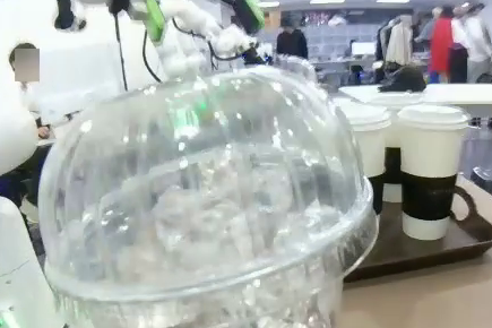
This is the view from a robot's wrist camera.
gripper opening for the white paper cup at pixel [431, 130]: 70 millimetres.
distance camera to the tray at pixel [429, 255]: 457 millimetres.
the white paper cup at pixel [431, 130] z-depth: 448 millimetres.
